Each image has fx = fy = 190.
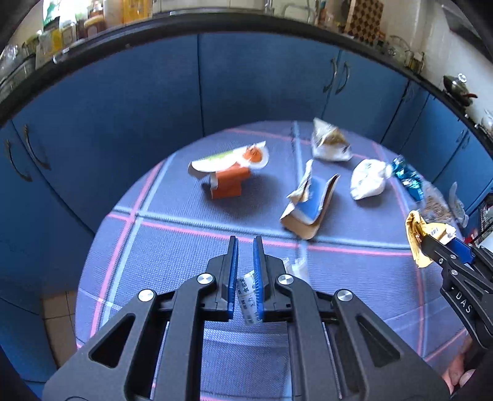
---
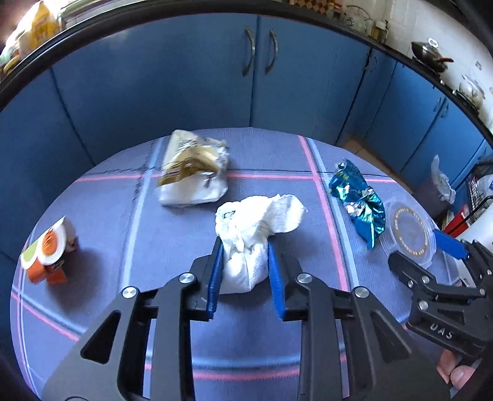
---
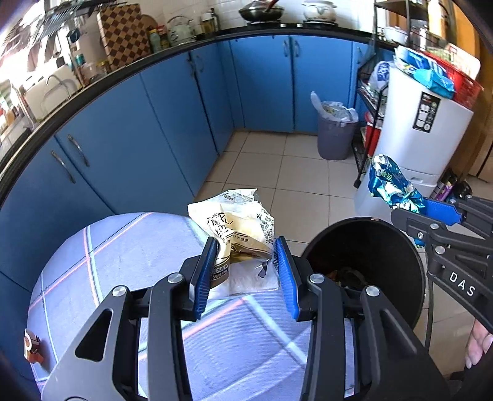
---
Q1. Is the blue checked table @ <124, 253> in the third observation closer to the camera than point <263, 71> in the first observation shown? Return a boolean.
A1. true

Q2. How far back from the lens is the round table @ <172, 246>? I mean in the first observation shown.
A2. 6.2 inches

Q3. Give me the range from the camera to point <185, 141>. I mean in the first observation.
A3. 14.7 inches

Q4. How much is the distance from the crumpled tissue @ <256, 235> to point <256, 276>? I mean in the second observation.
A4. 1.0 inches

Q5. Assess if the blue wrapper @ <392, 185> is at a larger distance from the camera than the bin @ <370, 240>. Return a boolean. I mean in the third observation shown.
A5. false

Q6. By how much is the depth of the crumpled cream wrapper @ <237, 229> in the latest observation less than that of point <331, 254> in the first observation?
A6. 1.7 inches

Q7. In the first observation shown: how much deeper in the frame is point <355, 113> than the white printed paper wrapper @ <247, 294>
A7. 19.7 inches

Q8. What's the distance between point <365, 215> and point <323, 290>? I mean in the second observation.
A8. 3.7 inches

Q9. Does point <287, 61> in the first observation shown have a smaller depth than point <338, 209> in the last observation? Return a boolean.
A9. true

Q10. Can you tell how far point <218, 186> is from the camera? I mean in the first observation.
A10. 6.6 inches

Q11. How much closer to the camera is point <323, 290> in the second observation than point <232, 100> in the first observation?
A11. 11.2 inches

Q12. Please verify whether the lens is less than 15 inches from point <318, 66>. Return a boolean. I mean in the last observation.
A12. false

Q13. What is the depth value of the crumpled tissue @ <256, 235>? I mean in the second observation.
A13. 4.3 inches

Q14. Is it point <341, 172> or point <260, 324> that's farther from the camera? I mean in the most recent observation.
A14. point <341, 172>

